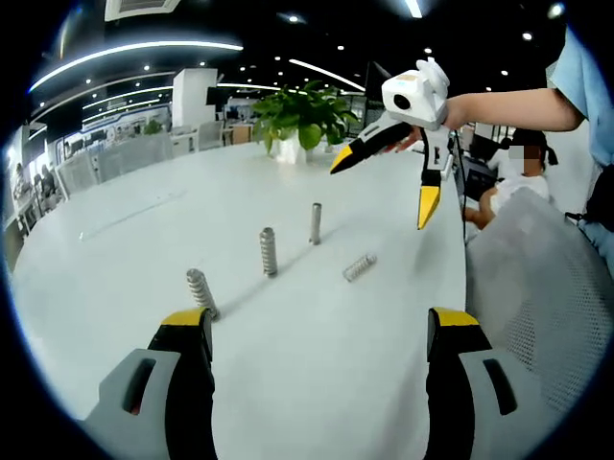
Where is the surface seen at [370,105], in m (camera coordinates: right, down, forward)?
(1.726, -3.640, 5.391)

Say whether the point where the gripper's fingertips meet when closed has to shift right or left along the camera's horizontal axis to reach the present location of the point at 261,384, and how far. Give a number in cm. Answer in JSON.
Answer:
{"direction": "left", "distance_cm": 4.4}

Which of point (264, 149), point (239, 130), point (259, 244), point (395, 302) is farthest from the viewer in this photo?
point (239, 130)

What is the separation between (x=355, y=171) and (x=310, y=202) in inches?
12.96

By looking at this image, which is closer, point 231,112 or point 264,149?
point 264,149

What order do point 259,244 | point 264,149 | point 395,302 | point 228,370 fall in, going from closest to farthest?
1. point 228,370
2. point 395,302
3. point 259,244
4. point 264,149

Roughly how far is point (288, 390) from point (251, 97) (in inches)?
254.09

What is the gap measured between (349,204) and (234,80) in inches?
242.06

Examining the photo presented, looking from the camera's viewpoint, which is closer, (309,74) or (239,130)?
(239,130)

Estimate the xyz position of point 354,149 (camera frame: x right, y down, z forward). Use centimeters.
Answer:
(5.7, -10.5, 27.6)

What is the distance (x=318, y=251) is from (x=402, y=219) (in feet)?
0.640

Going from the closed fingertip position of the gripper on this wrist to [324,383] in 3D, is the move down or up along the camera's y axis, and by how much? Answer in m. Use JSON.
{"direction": "down", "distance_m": 0.063}

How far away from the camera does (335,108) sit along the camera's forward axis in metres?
0.581

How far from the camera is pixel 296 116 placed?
556 millimetres

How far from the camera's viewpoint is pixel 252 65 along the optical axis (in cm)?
402.2

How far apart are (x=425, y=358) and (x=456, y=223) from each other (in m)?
0.346

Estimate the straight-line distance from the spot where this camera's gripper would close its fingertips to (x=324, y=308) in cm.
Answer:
7.6

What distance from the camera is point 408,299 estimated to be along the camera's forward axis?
0.648 ft

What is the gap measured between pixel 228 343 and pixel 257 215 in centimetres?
23.8

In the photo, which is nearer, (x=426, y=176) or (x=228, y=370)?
(x=228, y=370)

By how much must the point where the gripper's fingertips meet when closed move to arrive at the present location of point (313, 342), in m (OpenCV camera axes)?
(-0.005, 0.044, 0.037)

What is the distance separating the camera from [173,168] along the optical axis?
0.647m

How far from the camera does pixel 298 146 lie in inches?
25.94

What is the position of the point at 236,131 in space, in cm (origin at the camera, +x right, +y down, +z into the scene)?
(-168.1, -195.6, 380.8)

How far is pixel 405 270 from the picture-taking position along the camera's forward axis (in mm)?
240

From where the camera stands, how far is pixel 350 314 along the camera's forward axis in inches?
7.12

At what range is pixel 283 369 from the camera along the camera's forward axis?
0.418 feet
